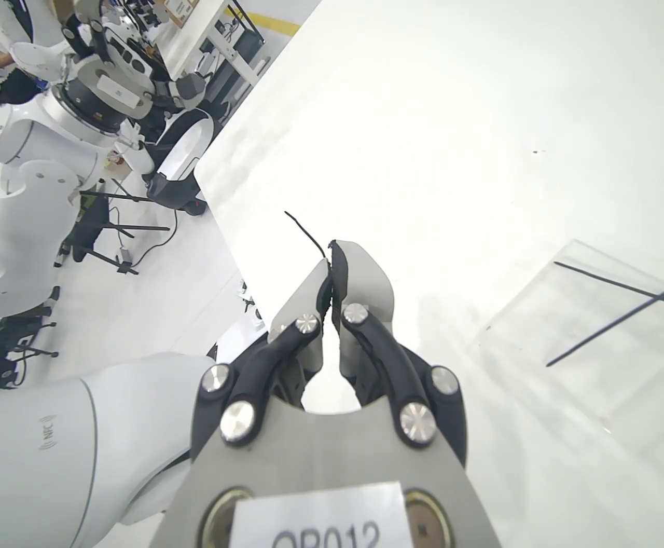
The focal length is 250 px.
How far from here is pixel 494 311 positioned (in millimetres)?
211

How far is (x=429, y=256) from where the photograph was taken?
0.822 feet

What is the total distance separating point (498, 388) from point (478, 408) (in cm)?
2.4

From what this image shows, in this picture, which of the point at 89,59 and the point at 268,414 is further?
the point at 89,59

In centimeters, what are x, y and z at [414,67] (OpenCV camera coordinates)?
(10.8, -26.8, 32.7)

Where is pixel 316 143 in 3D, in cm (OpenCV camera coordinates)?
(-3.2, -19.1, 38.3)

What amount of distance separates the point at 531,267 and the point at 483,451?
15.9 centimetres

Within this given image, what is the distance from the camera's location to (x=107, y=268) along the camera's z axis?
2601mm

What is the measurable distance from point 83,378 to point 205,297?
1335mm

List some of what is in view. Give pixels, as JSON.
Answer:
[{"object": "clear sheet", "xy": [545, 311]}, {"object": "zip tie", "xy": [306, 232]}]

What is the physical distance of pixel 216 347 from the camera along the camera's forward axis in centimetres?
85.6

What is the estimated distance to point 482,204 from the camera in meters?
0.239

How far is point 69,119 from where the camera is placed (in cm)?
29.5

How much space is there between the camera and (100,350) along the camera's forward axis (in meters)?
2.159

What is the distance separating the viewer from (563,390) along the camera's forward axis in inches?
6.98

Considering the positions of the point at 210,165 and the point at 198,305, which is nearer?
the point at 210,165

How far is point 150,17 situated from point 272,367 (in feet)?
5.437
